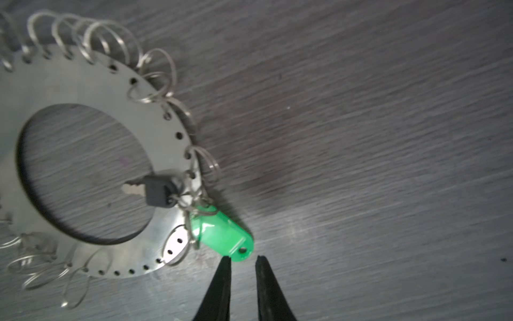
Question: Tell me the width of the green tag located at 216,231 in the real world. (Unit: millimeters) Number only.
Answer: 22

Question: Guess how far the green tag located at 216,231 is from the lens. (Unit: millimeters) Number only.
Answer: 113

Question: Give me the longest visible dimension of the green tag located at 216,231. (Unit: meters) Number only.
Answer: 0.043

